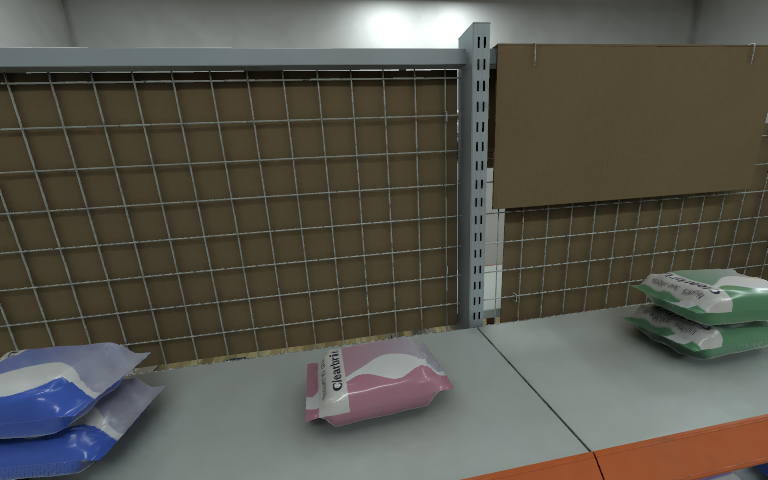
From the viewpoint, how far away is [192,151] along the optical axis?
485 millimetres

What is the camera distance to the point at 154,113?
46.5 centimetres

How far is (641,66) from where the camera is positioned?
538mm

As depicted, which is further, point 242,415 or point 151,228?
point 151,228

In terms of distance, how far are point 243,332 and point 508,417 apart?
0.473 metres

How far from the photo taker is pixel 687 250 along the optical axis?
67.9 cm

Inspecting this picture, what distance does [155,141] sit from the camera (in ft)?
1.554

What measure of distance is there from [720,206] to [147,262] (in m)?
1.211

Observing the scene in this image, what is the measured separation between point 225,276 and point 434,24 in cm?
290.3

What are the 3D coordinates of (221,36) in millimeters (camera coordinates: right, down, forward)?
(-1296, -1623, 2338)

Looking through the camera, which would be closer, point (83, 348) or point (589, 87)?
point (83, 348)

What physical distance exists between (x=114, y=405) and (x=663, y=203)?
1040 millimetres

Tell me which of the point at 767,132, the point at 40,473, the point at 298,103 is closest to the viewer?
the point at 40,473

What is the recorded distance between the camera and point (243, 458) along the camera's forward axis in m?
0.337

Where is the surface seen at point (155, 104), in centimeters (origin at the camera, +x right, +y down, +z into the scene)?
(-36.1, -21.4, 46.3)

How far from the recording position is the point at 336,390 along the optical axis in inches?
14.14

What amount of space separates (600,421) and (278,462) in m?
0.385

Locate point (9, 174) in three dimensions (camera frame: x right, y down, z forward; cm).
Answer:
(-57.7, -10.1, 45.2)

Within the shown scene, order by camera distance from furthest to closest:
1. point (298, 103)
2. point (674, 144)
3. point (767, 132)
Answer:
point (767, 132), point (674, 144), point (298, 103)

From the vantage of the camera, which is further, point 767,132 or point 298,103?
point 767,132

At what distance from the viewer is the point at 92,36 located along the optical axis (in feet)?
7.255

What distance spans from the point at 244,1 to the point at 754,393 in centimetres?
325.0

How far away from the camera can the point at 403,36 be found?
254.4cm
